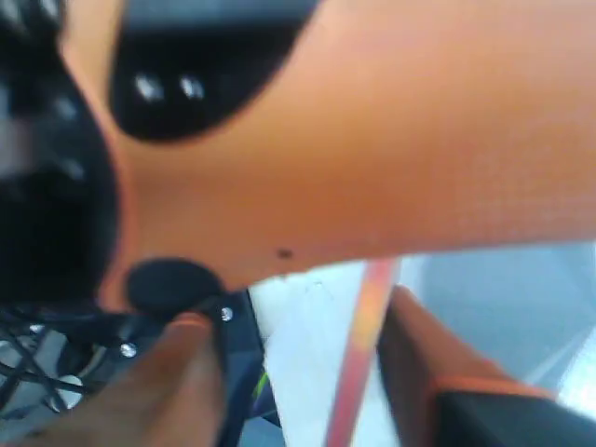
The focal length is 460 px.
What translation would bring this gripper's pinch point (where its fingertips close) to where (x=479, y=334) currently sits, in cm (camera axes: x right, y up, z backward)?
(11.6, -5.0, -17.7)

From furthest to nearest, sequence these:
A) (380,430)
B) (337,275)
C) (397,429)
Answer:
1. (337,275)
2. (380,430)
3. (397,429)

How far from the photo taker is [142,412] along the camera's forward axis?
0.069 meters

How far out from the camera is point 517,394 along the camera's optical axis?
0.071 meters

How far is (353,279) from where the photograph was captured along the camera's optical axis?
0.334 meters

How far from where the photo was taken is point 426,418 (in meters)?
0.072

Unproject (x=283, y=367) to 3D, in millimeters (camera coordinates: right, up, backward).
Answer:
(-9, -110, -313)

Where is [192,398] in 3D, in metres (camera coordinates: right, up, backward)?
(-0.018, -0.032, -0.078)

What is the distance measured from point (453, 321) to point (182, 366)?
0.845ft

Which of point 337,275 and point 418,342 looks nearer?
point 418,342

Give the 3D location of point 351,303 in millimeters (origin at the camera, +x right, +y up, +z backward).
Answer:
(39, -70, -326)

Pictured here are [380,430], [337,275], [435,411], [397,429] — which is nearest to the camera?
[435,411]

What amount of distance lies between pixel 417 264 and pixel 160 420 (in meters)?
0.275

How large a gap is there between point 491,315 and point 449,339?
0.781 feet

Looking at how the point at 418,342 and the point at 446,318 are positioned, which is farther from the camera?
the point at 446,318

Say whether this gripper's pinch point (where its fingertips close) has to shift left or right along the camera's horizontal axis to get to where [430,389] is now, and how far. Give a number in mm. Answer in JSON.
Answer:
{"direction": "right", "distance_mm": 20}

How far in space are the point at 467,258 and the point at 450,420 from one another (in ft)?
0.906

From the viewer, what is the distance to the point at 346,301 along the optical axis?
0.327m

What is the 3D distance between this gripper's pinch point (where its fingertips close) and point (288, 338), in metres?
0.210

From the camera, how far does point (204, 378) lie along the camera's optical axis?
8.7 cm

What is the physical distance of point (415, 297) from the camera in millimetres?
311

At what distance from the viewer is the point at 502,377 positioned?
0.249ft

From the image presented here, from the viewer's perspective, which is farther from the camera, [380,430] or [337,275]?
[337,275]

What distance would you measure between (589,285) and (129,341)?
0.307m

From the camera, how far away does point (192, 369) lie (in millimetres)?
83

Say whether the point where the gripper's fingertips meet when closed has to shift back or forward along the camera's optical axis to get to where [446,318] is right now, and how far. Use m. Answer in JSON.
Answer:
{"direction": "forward", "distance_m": 0.185}
